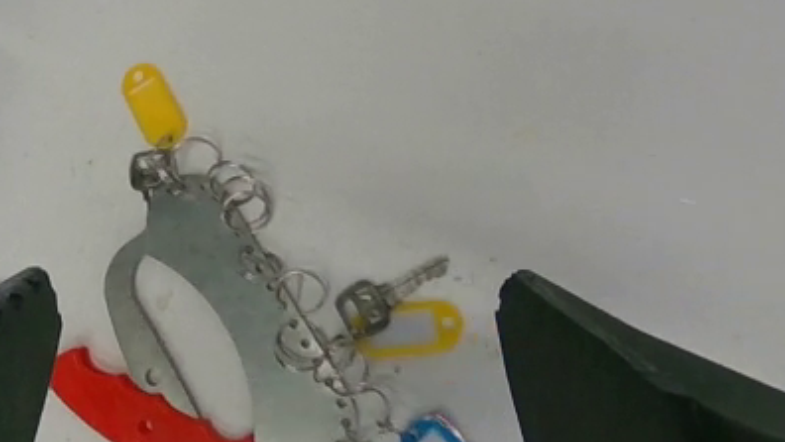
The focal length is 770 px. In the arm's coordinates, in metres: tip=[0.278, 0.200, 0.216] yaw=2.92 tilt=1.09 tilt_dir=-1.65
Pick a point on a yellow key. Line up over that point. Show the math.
Yellow key: at (427, 328)
Going straight down, the gripper lands at: (407, 319)
Gap right in the image ≈ 0.008 m
Gap up in the image ≈ -0.004 m
Image right, in the arm's axes = (cos(yaw), sin(yaw)) = (cos(2.92), sin(2.92)) = (-0.976, 0.220)
Image up, in the arm's axes = (-sin(yaw), cos(yaw)) = (-0.220, -0.976)
Move = gap right × image right + gap up × image up = 0.008 × (-0.976, 0.220) + (-0.004) × (-0.220, -0.976) = (-0.007, 0.006) m
New position = tip + move = (0.278, 0.200) + (-0.007, 0.006) = (0.271, 0.206) m
Length of the move = √((-0.007)² + 0.006²) = 0.009 m
Already lined up (within 0.02 m)? 0.009 < 0.02, so yes
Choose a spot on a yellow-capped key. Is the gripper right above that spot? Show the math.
Yellow-capped key: at (149, 96)
Going straight down, the gripper lands at: (407, 319)
Gap right in the image ≈ -0.126 m
Gap up in the image ≈ 0.112 m
Image right, in the arm's axes = (cos(yaw), sin(yaw)) = (cos(2.92), sin(2.92)) = (-0.976, 0.220)
Image up, in the arm's axes = (-sin(yaw), cos(yaw)) = (-0.220, -0.976)
Move = gap right × image right + gap up × image up = -0.126 × (-0.976, 0.220) + 0.112 × (-0.220, -0.976) = (0.098, -0.137) m
New position = tip + move = (0.278, 0.200) + (0.098, -0.137) = (0.376, 0.063) m
Length of the move = √(0.098² + (-0.137)²) = 0.168 m
Lined up (within 0.02 m)? 0.168 ≥ 0.02, so no
